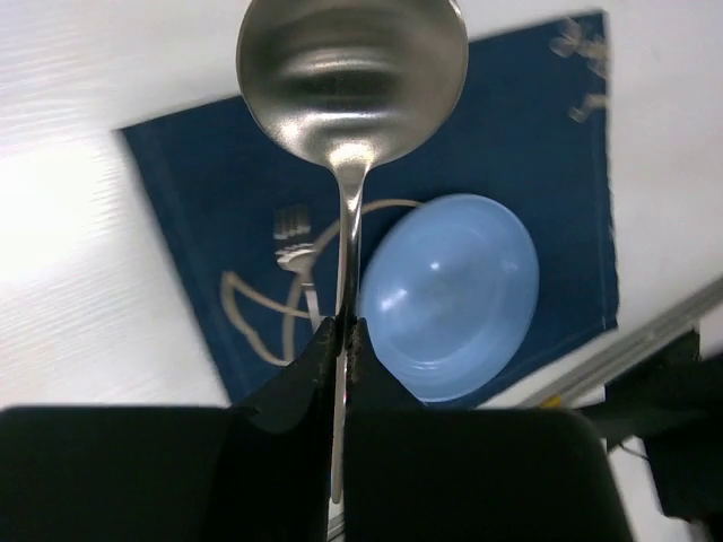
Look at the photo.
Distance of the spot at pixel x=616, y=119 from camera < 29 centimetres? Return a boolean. false
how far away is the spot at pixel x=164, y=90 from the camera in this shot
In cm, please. 30
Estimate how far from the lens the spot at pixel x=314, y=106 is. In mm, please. 146
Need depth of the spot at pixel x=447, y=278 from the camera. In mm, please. 432
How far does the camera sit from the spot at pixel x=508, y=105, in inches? 16
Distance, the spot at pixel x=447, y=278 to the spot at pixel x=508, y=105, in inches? 7
